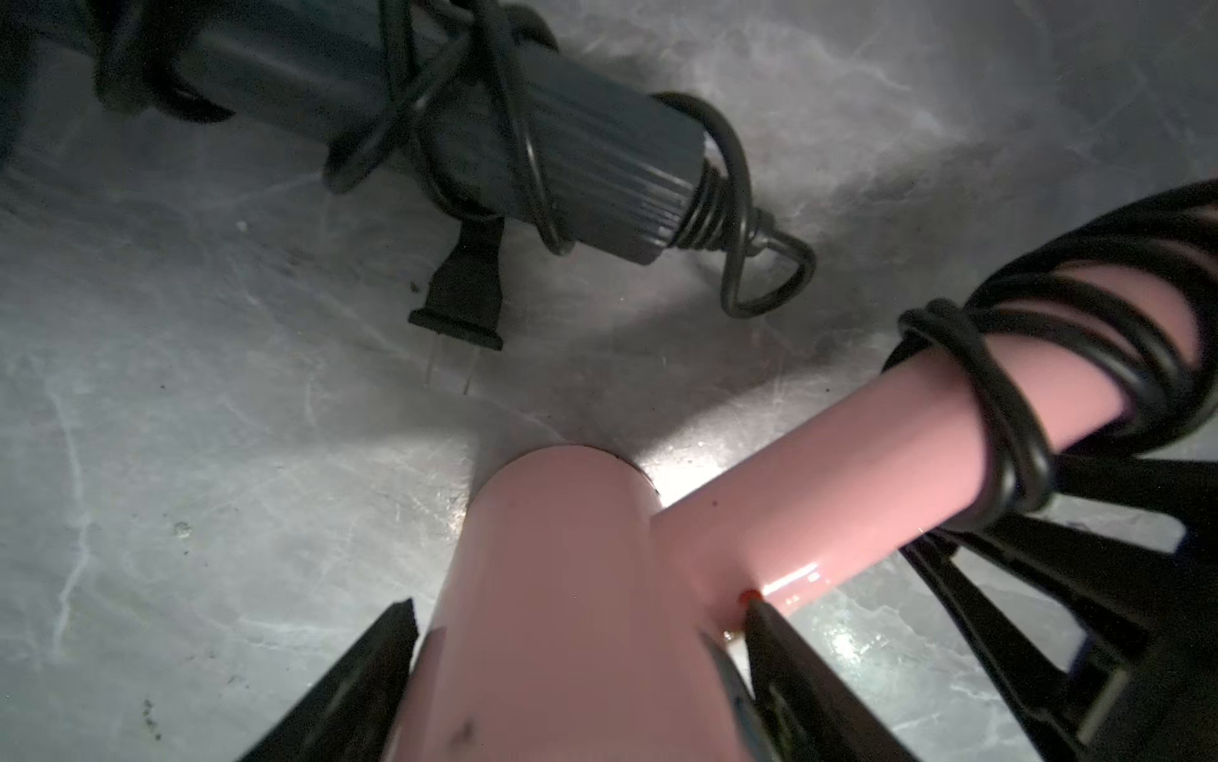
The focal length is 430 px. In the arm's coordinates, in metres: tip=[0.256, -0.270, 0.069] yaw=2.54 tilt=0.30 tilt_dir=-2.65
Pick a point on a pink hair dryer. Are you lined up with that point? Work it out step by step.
Pink hair dryer: at (1021, 403)
Spot straight below the gripper: (566, 501)
Offset right in the image ≈ 0.088 m
Offset up in the image ≈ 0.046 m
Image right, in the arm's axes = (cos(yaw), sin(yaw)) = (cos(2.54), sin(2.54)) = (-0.824, 0.566)
Image up, in the arm's axes = (-sin(yaw), cos(yaw)) = (-0.566, -0.824)
Move = offset right × image right + offset up × image up = 0.088 × (-0.824, 0.566) + 0.046 × (-0.566, -0.824) = (-0.099, 0.012) m
Target = tip + move = (0.256, -0.270) + (-0.099, 0.012) = (0.157, -0.258) m
Length of the move = √((-0.099)² + 0.012²) = 0.100 m
Lined up (within 0.02 m)? 0.100 ≥ 0.02, so no
